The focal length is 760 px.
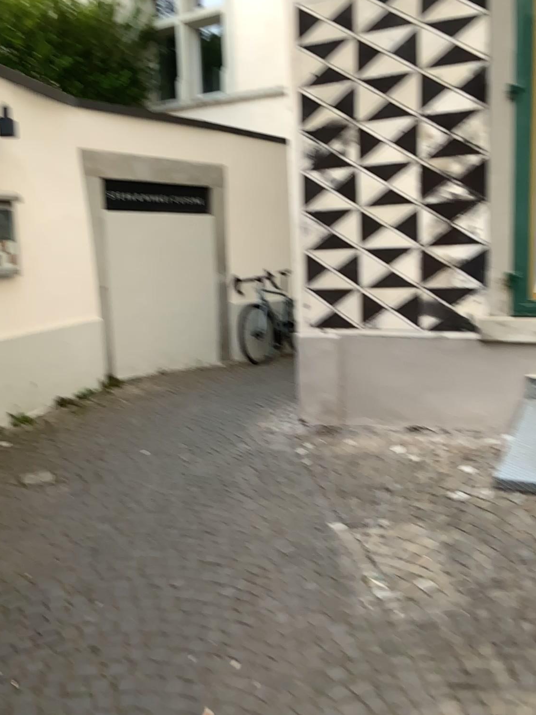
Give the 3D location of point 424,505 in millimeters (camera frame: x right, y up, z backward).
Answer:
(802, -758, -3906)

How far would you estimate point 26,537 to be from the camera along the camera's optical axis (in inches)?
142

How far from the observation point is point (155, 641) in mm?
2719

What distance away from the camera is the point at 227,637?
276 centimetres

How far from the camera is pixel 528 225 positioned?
4.45 meters

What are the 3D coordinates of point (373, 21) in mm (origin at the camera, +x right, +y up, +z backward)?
(675, 2137, -4852)

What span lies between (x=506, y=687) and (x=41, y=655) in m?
1.55

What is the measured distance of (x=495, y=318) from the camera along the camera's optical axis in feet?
15.2

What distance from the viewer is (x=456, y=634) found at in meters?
2.76

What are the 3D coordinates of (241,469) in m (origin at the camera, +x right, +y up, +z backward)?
(-0.16, -0.67, -4.57)

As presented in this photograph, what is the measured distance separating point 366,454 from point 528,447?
101 centimetres

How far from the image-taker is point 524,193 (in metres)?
4.44

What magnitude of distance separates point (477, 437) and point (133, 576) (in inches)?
95.2

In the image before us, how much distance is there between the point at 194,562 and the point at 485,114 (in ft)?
9.99

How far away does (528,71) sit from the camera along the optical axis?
433 centimetres

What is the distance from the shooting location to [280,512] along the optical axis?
392 cm

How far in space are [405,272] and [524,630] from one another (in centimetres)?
266

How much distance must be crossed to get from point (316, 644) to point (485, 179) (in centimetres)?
299
